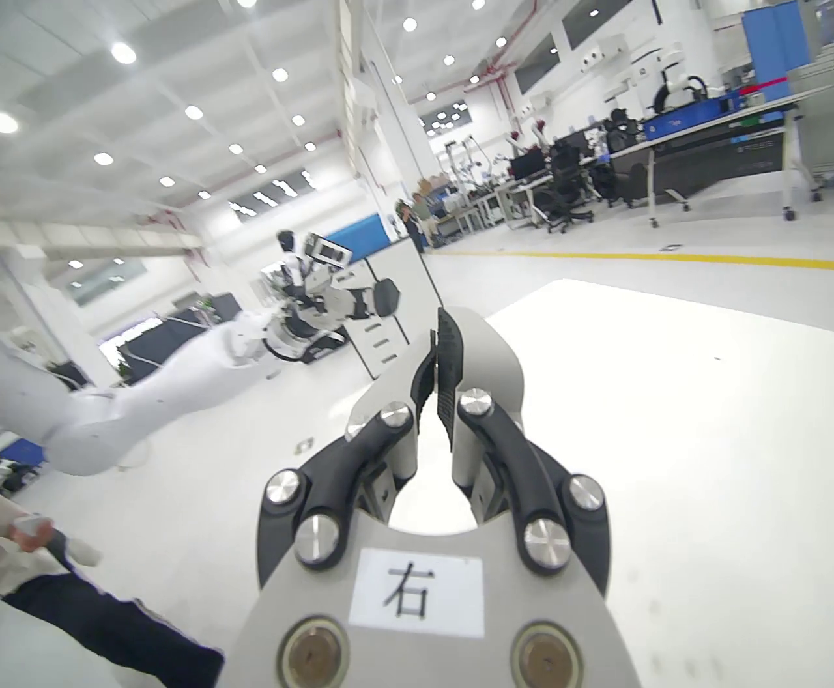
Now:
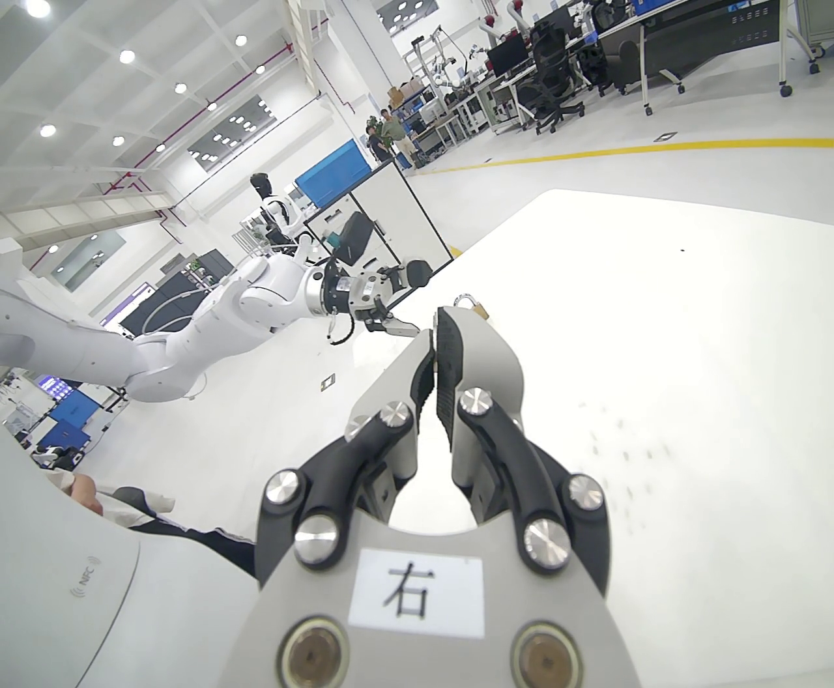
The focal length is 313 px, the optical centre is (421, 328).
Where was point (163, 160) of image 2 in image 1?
[203, 205]
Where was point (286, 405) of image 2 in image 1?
[259, 462]
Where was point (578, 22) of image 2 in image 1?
[592, 145]
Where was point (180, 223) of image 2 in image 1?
[204, 263]
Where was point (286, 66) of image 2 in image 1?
[333, 147]
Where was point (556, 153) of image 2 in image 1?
[564, 251]
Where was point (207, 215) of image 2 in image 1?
[231, 261]
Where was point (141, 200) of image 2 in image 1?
[172, 236]
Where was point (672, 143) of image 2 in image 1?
[677, 254]
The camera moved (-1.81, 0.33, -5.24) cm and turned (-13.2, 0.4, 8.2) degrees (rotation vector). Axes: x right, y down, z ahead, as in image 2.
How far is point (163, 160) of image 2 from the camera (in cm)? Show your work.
Same point in image 1: (203, 205)
Lens distortion: too large to triangulate
Estimated depth ≈ 533.8 cm
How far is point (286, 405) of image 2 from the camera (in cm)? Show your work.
Same point in image 1: (259, 462)
Lens distortion: small
Without the rotation = (259, 462) rotated by (13.2, -0.4, -8.2) degrees = (283, 403)
Parallax in x = 283 − 286 = -3 px, too small to triangulate
Estimated depth ≈ 261.9 cm
